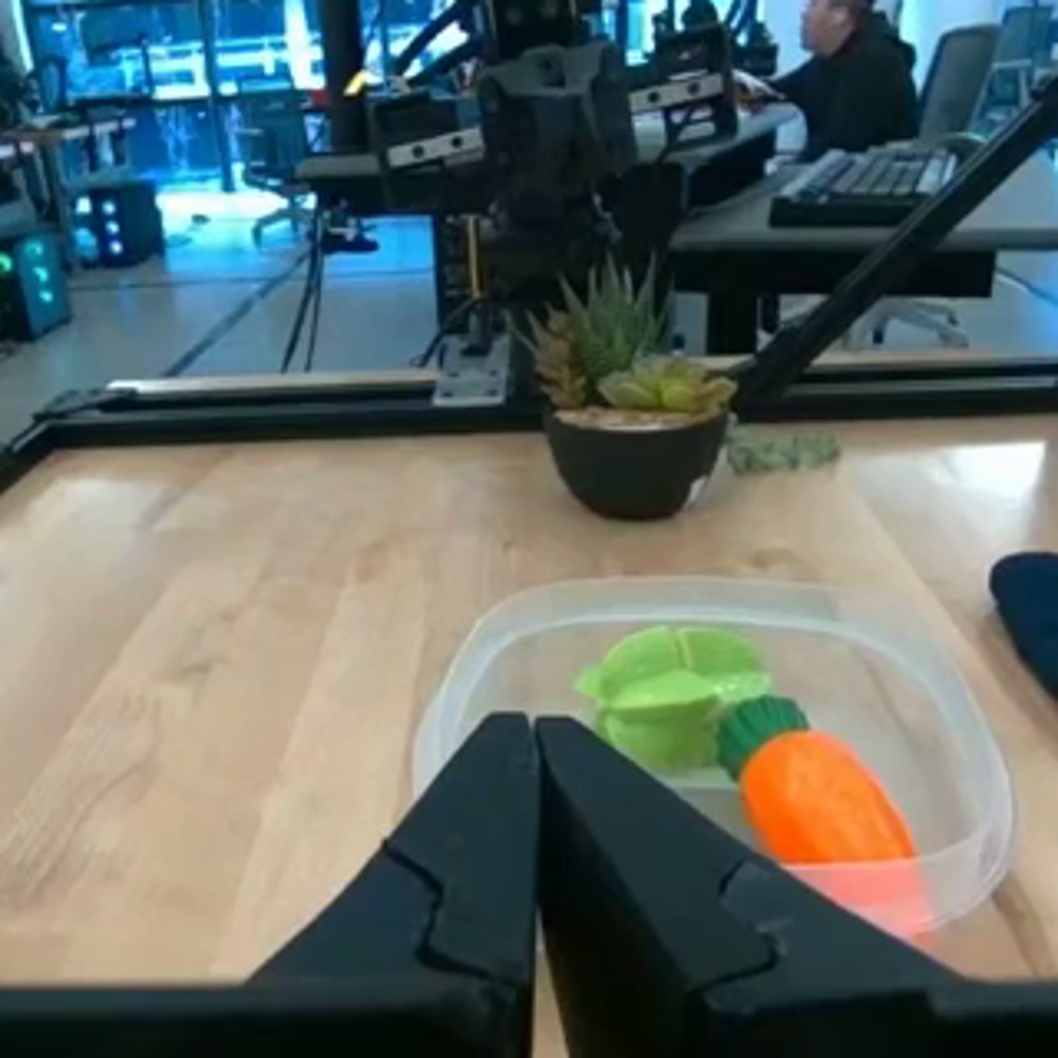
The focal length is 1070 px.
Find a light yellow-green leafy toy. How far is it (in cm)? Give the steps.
Pixel: (676, 676)
Endpoints: (626, 639), (717, 730)
Size in the image = √((717 - 626)² + (730 - 639)²) = 129 px
Actual size ≈ 4.5 cm
Depth = focal length × actual size / size in the image = 1070 × 4.5 / 129 = 37.3 cm
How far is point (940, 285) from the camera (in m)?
1.001
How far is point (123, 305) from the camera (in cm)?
503.6
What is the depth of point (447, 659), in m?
0.471
